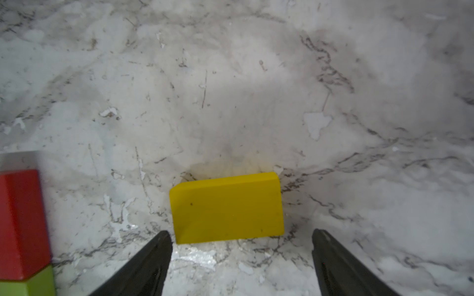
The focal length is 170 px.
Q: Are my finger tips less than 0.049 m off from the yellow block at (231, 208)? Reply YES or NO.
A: YES.
